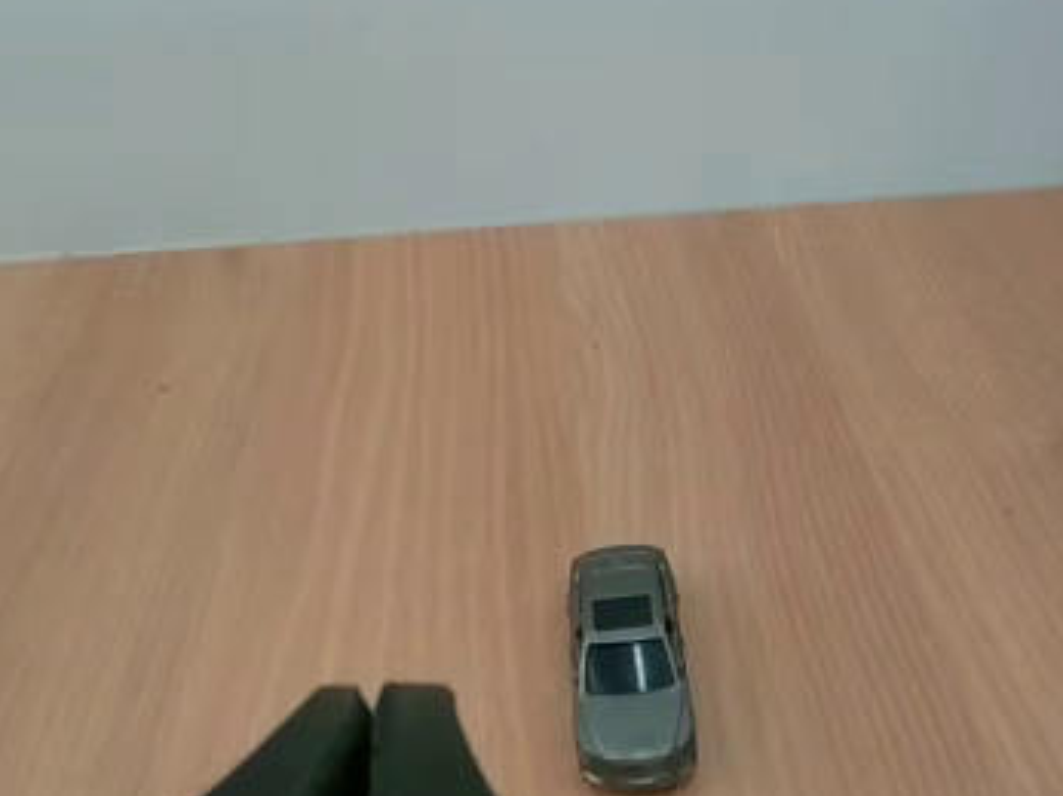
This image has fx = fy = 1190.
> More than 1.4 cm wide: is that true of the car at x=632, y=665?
Yes.
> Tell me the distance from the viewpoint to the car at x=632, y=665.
268 mm.
